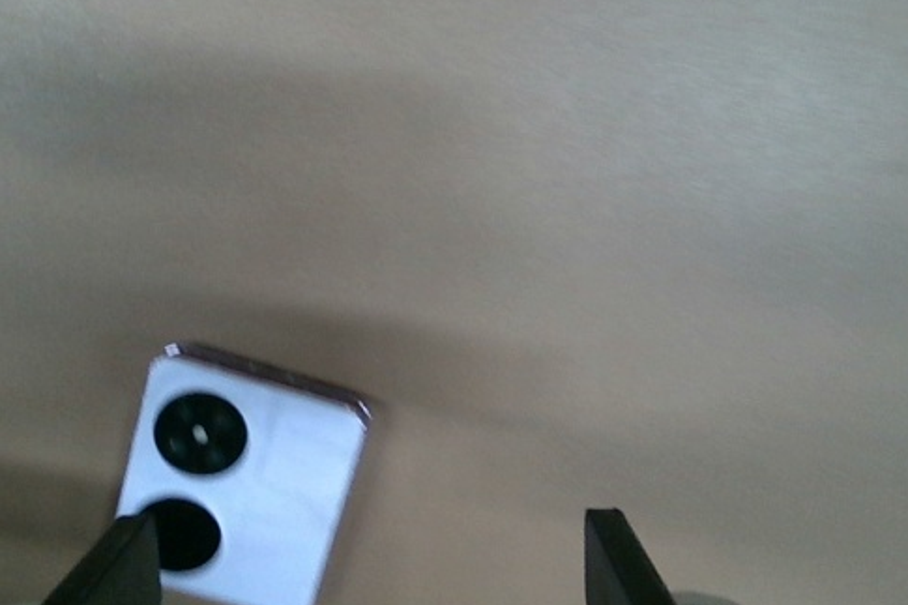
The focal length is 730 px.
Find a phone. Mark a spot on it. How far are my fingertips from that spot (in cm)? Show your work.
Where the fingertips would meet: pixel (372, 523), depth ≈ 16.4 cm
Phone: pixel (255, 491), depth ≈ 24.6 cm
Ahead = object depth - fingertip depth = 24.6 - 16.4 = 8.2 cm
Right of the fingertips ≈ -4.5 cm
Down from the fingertips ≈ 1.9 cm
Straight-line distance = √(ahead² + right² + down²) = √(8.2² + (-4.5)² + 1.9²) = 9.5 cm
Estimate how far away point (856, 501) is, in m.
0.254
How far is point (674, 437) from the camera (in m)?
0.252
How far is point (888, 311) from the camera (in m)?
0.240
